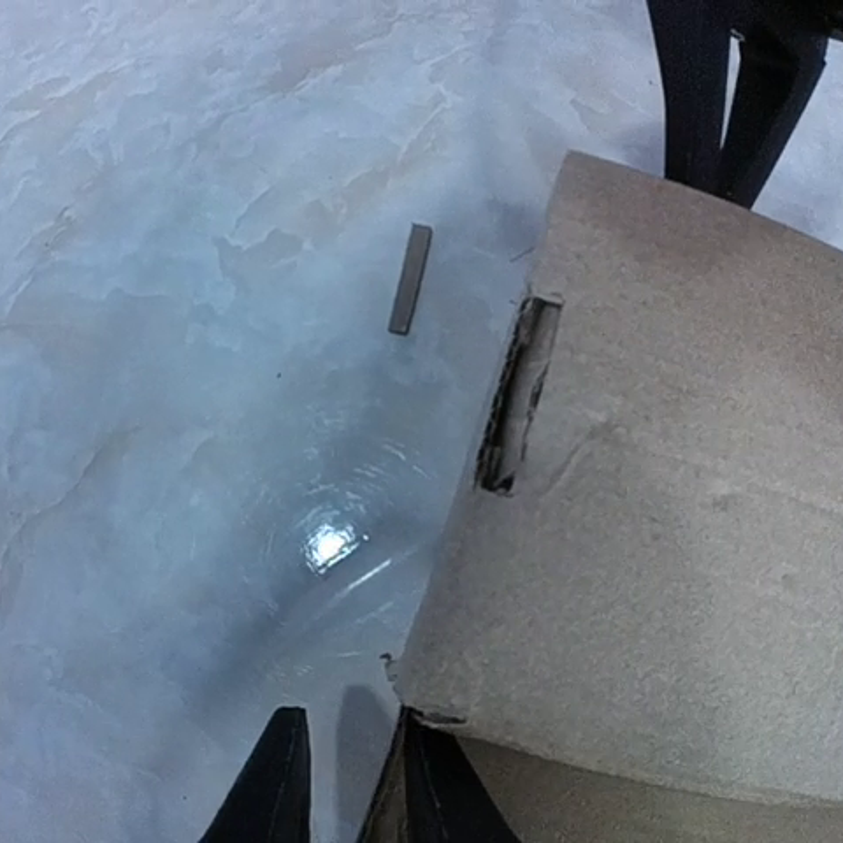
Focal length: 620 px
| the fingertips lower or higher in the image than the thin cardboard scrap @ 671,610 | lower |
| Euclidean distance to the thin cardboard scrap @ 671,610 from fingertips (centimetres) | 5.4 |
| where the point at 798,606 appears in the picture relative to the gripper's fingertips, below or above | above |
